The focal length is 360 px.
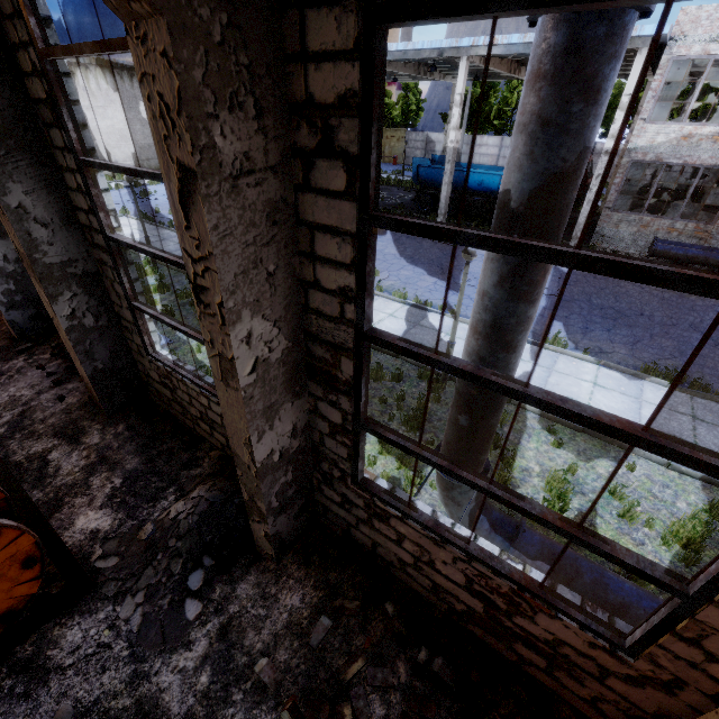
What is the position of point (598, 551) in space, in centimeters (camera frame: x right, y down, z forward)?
(179, 144, 270)

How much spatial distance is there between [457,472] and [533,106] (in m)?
2.89

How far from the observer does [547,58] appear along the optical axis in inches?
93.1

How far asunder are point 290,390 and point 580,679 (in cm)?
395

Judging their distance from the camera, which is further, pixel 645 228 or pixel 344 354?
pixel 645 228

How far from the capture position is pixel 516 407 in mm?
8234

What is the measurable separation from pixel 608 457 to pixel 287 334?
7.06 metres

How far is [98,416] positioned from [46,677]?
163 inches

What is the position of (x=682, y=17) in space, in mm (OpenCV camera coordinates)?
(11989, -12697, 13344)

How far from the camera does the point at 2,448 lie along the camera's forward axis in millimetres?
6312

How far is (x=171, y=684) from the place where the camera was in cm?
382

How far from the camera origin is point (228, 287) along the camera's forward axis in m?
2.62

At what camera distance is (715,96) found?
33.7m

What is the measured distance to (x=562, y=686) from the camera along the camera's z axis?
367 cm

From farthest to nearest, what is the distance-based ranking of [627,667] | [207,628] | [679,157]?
[679,157]
[207,628]
[627,667]

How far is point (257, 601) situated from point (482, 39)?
68.9 ft

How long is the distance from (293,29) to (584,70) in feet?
6.09

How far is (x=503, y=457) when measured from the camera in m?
6.76

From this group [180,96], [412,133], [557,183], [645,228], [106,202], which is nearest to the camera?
[180,96]

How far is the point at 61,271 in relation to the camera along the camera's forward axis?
5449 mm

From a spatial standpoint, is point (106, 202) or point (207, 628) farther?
point (106, 202)

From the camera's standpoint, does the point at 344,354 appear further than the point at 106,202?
No

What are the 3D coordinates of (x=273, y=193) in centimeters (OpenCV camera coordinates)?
(-63, -122, 265)
